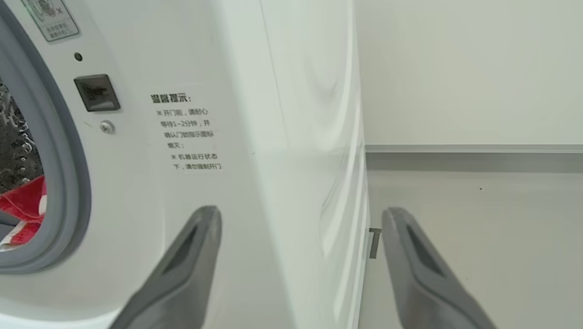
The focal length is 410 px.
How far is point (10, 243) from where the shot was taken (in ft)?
1.157

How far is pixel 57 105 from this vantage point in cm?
25.3

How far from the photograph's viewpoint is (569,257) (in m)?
0.676

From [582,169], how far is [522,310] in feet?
1.389

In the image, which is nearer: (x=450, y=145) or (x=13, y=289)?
(x=13, y=289)

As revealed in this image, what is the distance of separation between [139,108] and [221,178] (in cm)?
5.6

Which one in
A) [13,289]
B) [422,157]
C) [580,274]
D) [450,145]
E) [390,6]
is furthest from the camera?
[422,157]

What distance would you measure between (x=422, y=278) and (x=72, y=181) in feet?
0.863

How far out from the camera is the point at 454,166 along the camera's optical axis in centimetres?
95.5

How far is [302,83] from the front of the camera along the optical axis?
31.6 cm

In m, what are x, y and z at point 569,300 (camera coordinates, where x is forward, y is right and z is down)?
(0.603, 0.418, 0.203)

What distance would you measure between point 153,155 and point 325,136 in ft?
0.658

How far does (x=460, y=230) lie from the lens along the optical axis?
2.530ft

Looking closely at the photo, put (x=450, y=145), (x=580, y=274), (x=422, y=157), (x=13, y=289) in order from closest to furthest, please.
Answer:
1. (x=13, y=289)
2. (x=580, y=274)
3. (x=450, y=145)
4. (x=422, y=157)

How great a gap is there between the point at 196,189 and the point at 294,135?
0.275 feet

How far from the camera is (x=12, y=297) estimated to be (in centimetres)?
39.0

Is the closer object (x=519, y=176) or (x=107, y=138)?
(x=107, y=138)

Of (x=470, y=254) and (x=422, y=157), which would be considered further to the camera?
(x=422, y=157)

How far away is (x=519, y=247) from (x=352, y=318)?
35.6 cm

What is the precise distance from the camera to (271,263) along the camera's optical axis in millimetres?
259

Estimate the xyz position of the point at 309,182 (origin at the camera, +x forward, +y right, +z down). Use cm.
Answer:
(33.0, 1.3, 1.3)

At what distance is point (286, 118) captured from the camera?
0.273 meters

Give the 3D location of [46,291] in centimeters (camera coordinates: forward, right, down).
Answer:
(37.1, -23.3, 11.9)
